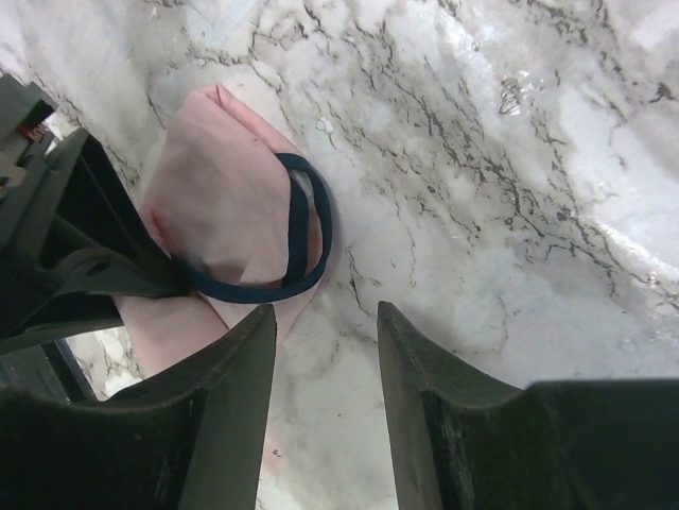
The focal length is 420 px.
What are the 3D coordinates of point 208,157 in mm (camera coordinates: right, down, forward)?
(-57, -42, 176)

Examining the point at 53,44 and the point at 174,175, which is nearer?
the point at 174,175

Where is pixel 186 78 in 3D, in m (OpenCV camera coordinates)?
(-0.071, -0.082, 0.189)

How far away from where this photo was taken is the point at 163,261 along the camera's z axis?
18.2 centimetres

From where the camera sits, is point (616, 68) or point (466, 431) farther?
point (616, 68)

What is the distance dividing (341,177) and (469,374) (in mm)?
104

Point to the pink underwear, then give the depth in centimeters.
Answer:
(228, 191), 17.6 centimeters

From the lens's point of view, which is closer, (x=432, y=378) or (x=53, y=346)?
(x=432, y=378)

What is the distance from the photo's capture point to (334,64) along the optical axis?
6.31 inches

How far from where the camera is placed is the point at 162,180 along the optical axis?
18.8cm

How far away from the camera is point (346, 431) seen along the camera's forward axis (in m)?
0.186

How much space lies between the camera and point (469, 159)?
0.147 meters

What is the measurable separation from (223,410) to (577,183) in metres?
0.126

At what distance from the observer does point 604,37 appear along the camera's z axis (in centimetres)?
12.6

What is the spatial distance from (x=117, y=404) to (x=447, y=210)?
12.2 cm

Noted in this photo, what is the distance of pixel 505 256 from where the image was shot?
0.148m

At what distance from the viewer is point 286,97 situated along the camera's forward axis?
170mm

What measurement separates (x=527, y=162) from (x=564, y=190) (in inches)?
0.60
